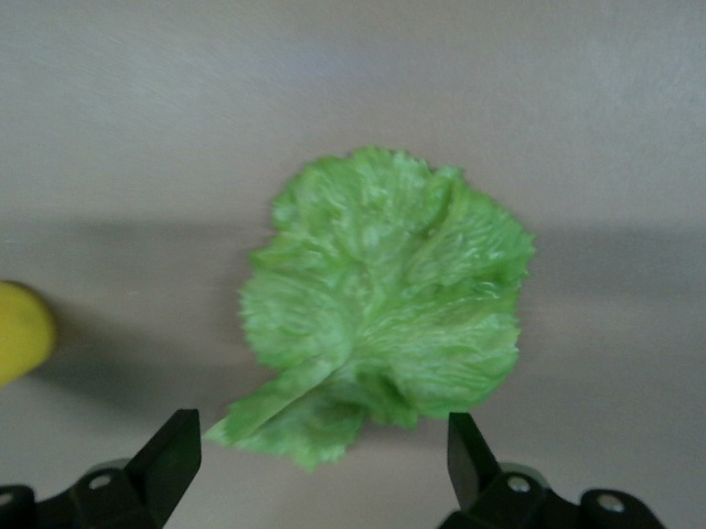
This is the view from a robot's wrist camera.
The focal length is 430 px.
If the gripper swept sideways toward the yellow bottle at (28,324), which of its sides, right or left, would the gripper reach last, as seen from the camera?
left
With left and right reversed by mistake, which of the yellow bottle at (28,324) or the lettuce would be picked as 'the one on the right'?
the yellow bottle
